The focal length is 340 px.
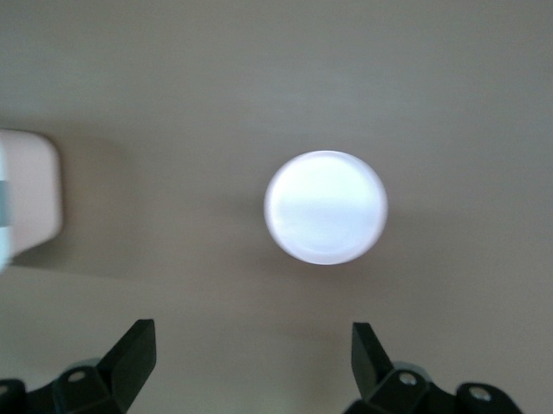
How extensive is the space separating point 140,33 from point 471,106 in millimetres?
530

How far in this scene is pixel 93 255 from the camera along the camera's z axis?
62.0cm

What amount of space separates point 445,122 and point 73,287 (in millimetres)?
716

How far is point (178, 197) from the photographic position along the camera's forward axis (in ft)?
1.90

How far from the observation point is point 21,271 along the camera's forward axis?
64.8 cm

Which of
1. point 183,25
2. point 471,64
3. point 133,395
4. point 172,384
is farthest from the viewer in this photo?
point 172,384

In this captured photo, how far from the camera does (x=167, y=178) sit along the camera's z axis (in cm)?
57.7

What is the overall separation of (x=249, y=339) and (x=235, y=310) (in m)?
0.06

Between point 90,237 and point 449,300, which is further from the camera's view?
point 90,237

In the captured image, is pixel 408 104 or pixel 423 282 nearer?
pixel 408 104

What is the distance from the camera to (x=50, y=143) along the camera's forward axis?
59.3 cm

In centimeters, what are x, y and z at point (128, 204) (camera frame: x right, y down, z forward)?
(-26.2, -0.4, 59.4)

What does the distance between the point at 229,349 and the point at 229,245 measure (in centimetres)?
19.8

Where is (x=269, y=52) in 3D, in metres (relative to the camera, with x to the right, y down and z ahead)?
(-0.010, -0.240, 0.520)

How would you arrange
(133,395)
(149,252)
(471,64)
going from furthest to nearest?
(149,252)
(471,64)
(133,395)

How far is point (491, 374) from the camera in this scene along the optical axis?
553 mm

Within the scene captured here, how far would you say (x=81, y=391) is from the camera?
0.10 metres

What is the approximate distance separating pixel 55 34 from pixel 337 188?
0.54 m

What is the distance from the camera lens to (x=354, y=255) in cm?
53.9

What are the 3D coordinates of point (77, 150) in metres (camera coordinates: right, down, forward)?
(-0.351, -0.100, 0.590)

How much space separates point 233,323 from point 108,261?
0.26 m

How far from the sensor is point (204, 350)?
621mm

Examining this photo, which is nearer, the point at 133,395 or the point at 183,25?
the point at 133,395
